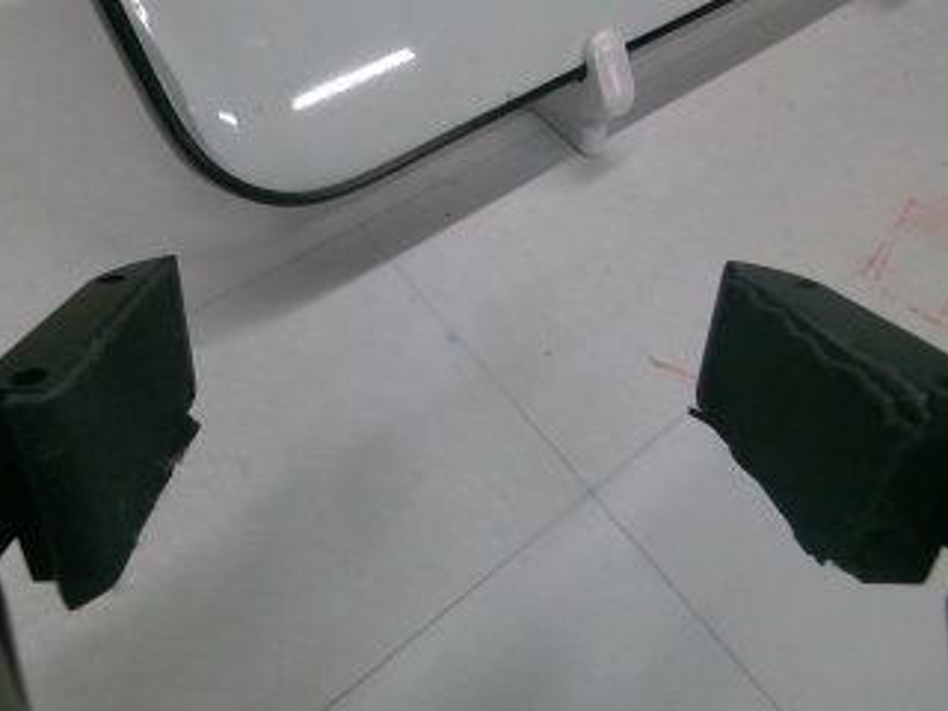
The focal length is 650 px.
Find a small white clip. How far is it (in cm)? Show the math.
Location: (582, 108)
Edges: (562, 134), (628, 57)
Span in pixels = √((628 − 562)² + (134 − 57)²) = 101 px
Physical span ≈ 2.9 cm
Distance from the camera = focal length × physical span / span in pixels = 650 × 2.9 / 101 = 18.7 cm
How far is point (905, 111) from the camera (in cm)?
22.6
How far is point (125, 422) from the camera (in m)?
0.08
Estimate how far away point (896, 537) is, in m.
0.07
